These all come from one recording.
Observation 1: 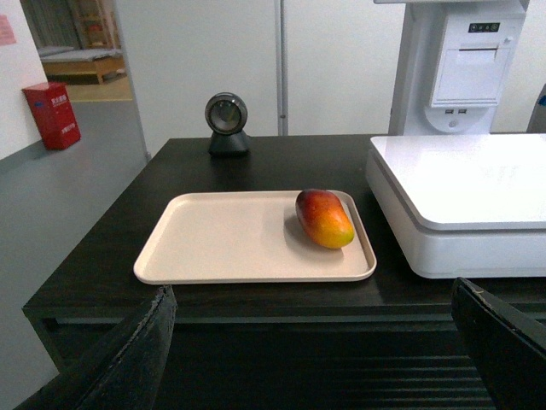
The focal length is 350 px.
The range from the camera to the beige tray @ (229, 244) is 484 millimeters.
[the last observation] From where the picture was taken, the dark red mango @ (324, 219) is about 442 millimeters away.
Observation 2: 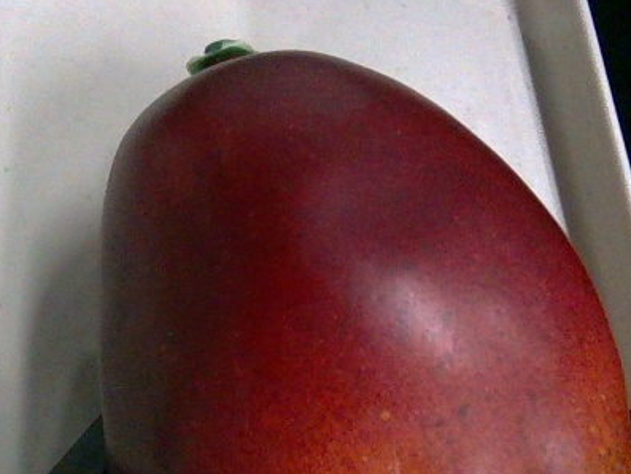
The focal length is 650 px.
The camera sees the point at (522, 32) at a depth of 134 millimeters.
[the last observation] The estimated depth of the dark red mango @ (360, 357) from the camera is 61 millimeters.
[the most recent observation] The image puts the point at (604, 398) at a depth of 68 millimeters.
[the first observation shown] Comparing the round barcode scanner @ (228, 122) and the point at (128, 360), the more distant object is the round barcode scanner @ (228, 122).
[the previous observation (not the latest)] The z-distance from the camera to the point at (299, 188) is 628 millimeters.
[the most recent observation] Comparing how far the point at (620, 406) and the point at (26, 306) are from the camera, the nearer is the point at (620, 406).
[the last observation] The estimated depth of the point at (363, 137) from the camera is 70 millimeters.
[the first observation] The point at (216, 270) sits 437 millimeters from the camera.
